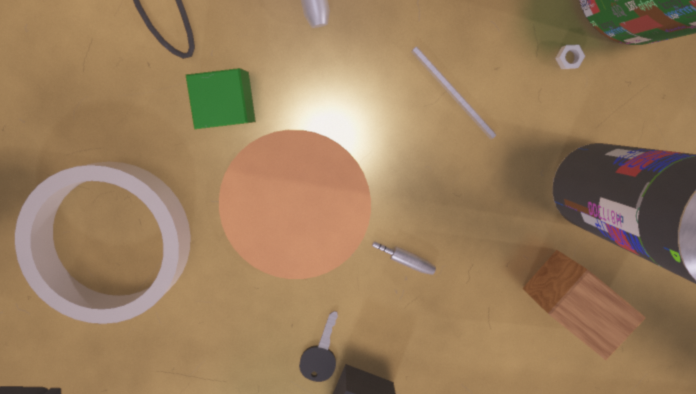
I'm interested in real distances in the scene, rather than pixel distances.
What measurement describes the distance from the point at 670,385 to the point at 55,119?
0.424m

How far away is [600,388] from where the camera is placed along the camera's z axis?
0.353m

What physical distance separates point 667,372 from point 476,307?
0.443 feet

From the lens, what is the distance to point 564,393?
353mm

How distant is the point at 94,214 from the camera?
332 millimetres

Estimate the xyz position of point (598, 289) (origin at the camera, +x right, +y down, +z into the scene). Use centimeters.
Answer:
(13.8, 5.1, 29.5)

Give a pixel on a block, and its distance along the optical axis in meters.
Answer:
(220,98), 0.292 meters

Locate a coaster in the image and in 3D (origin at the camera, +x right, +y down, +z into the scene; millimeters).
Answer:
[295,204], at (-32, 5, 328)

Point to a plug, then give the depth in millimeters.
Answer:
[407, 258], 329 millimeters

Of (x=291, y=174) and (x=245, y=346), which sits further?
(x=245, y=346)

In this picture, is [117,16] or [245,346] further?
[245,346]

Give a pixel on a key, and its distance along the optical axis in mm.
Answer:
(320, 356), 344 mm

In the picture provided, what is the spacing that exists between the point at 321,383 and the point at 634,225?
21.3cm

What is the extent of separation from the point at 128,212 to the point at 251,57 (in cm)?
12.1

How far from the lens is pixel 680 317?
0.346 metres

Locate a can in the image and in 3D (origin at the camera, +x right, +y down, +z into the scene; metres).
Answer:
[677, 212], at (0.126, 0.006, 0.206)

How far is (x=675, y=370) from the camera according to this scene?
351 mm

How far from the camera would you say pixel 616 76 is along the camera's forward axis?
322mm

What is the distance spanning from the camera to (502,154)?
0.328 m

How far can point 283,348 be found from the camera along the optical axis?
1.136 ft

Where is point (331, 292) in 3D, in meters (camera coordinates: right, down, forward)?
(-0.010, 0.060, 0.341)
